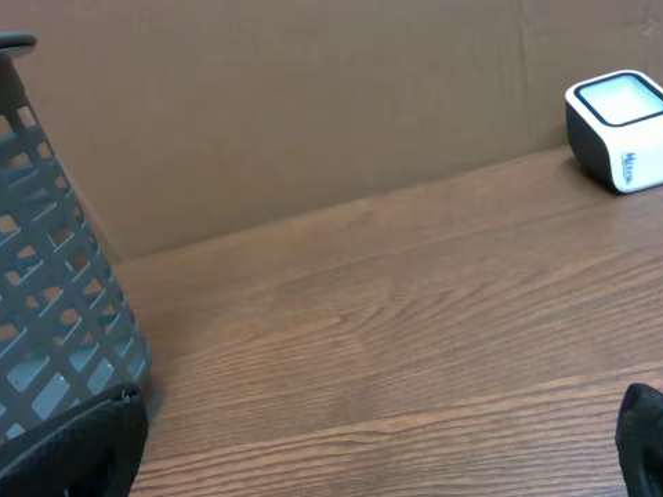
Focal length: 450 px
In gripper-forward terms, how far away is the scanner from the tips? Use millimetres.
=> Around 369 mm.
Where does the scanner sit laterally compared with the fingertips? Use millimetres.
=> 250 mm to the right.
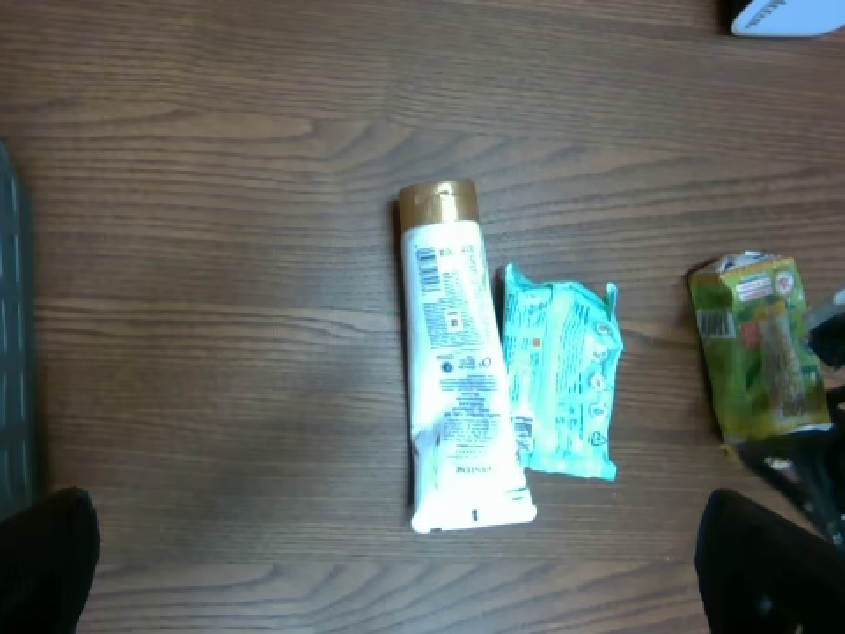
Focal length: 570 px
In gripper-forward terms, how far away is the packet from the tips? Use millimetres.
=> Around 242 mm.
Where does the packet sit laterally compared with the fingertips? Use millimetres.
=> 234 mm to the right.
